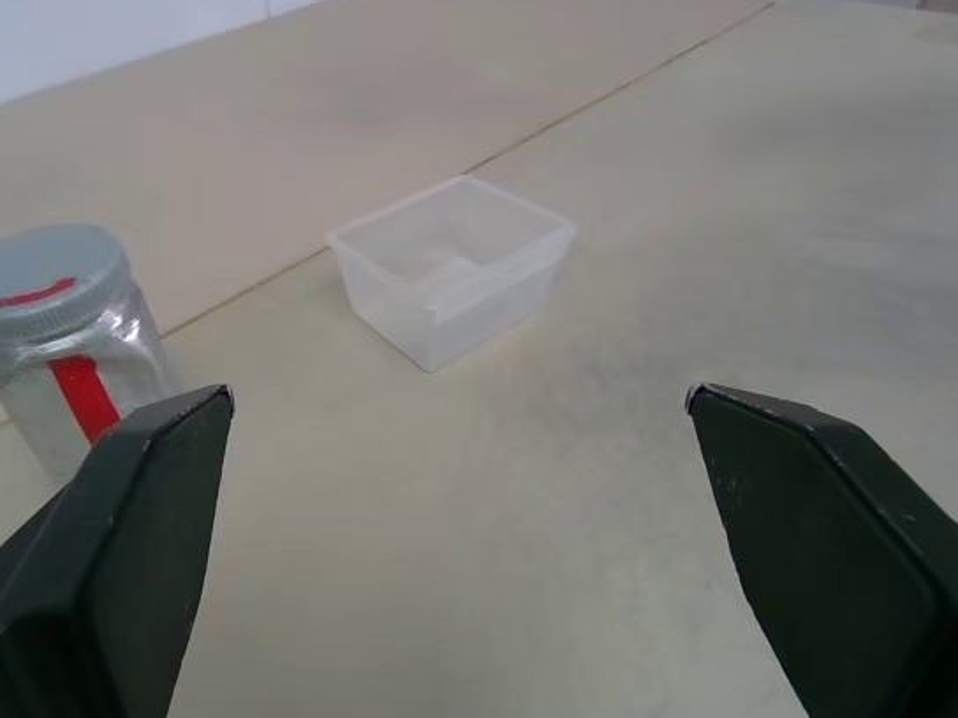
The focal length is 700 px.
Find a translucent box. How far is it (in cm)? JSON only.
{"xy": [455, 263], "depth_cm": 35.1}
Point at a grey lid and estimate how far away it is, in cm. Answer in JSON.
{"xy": [48, 280], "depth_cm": 19.2}
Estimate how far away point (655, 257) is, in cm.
35.6
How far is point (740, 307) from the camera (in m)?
0.322
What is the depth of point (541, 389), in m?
0.292
